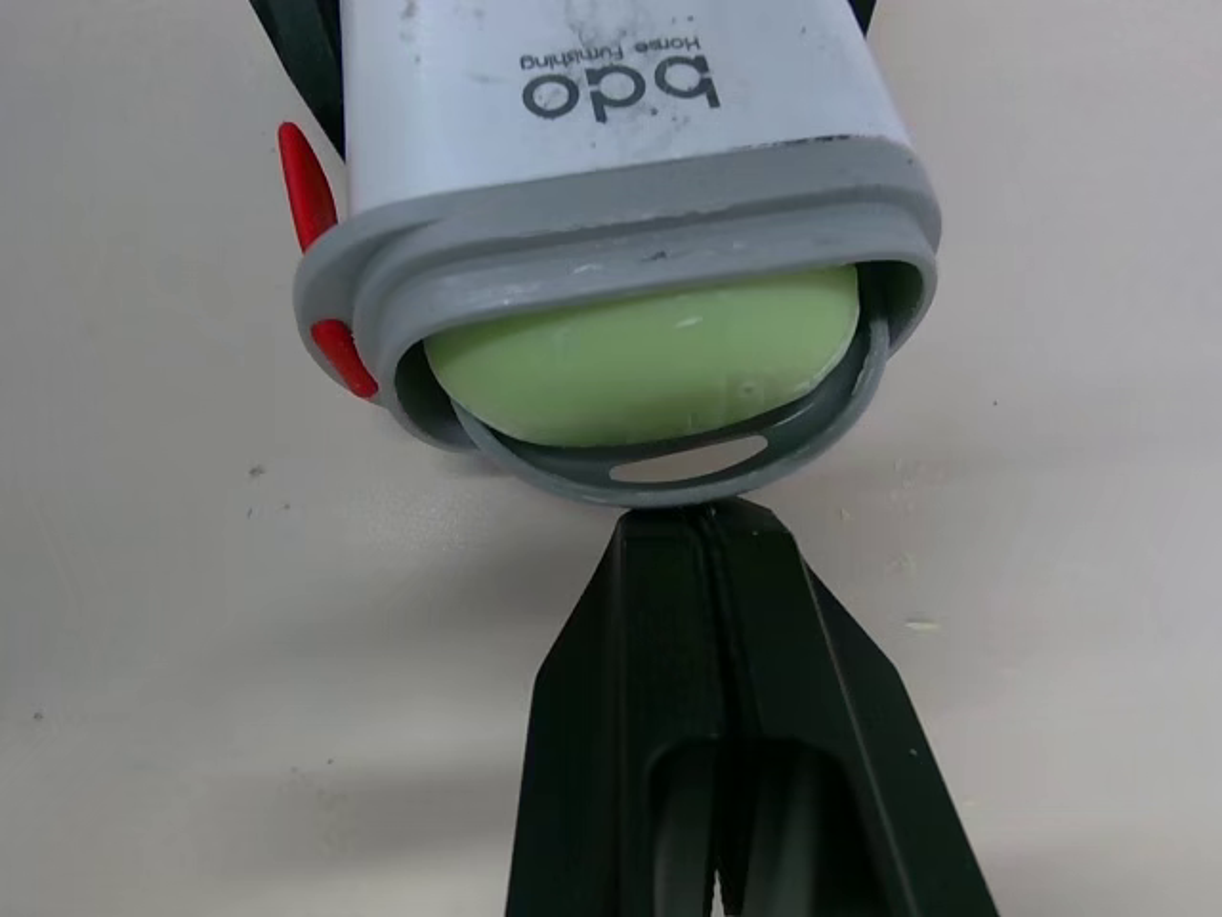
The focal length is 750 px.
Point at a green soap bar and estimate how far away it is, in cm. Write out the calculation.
Location: (690, 362)
Endpoints: (453, 398), (851, 337)
Size in the image = √((851 − 453)² + (398 − 337)²) = 403 px
True size ≈ 4.1 cm
Distance from the camera = focal length × true size / size in the image = 750 × 4.1 / 403 = 7.6 cm
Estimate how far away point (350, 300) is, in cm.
7.4
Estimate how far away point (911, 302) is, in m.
0.080
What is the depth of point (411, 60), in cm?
7.5
